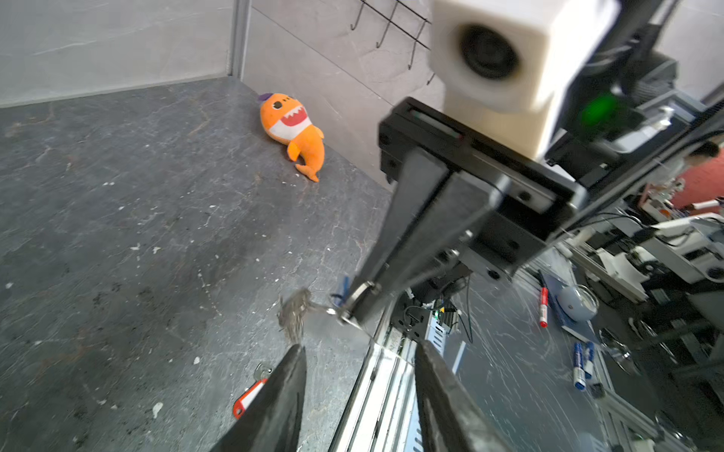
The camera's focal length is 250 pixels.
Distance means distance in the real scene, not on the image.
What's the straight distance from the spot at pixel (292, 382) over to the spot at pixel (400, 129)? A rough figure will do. 11 centimetres
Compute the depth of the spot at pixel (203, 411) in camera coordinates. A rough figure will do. 29 centimetres
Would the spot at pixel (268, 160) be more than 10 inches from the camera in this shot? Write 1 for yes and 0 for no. 1
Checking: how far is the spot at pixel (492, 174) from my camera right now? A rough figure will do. 11 centimetres
